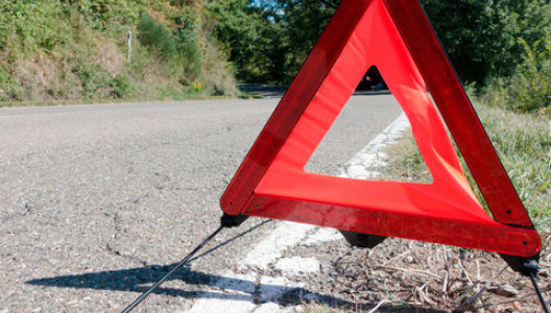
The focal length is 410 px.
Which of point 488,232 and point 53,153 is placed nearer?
point 488,232

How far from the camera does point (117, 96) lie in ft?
41.3

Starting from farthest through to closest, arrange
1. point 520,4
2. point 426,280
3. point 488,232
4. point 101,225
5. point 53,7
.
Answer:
point 520,4 → point 53,7 → point 101,225 → point 426,280 → point 488,232

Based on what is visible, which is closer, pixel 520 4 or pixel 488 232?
pixel 488 232

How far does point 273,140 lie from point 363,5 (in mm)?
510

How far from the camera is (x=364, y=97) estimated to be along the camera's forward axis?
16.0 m

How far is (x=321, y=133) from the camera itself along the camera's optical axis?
1600 mm

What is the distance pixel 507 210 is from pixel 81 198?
7.14 feet

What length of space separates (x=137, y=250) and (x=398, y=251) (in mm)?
1125

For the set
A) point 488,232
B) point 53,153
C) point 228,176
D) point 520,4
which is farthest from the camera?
point 520,4

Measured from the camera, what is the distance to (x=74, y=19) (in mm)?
12616

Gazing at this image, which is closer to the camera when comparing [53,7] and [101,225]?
[101,225]

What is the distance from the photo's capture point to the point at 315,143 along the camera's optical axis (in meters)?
1.61

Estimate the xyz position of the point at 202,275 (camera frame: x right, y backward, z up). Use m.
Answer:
(-0.28, -1.57, -0.46)

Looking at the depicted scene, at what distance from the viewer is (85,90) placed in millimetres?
11573

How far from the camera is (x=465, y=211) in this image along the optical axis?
1295 millimetres

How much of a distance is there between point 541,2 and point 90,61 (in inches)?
973

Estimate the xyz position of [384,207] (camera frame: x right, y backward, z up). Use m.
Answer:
(0.35, -1.35, -0.16)

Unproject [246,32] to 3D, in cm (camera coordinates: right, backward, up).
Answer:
(-232, -3225, 990)

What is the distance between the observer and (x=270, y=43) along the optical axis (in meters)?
41.9

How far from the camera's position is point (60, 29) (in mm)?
11632

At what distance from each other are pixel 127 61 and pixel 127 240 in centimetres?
1327

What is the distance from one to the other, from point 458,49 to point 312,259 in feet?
83.0
